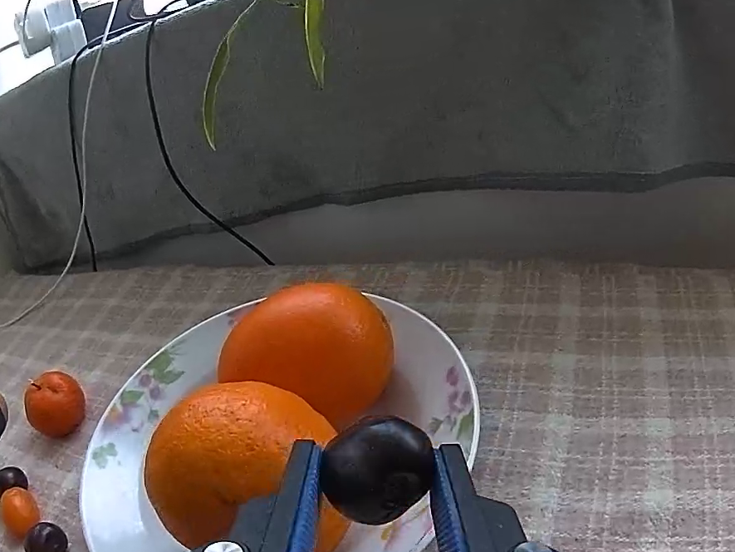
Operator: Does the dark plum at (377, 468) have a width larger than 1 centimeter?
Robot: Yep.
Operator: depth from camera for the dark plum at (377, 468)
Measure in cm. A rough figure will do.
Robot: 11 centimeters.
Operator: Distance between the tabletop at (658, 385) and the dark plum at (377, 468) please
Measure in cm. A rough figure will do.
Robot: 17 centimeters.
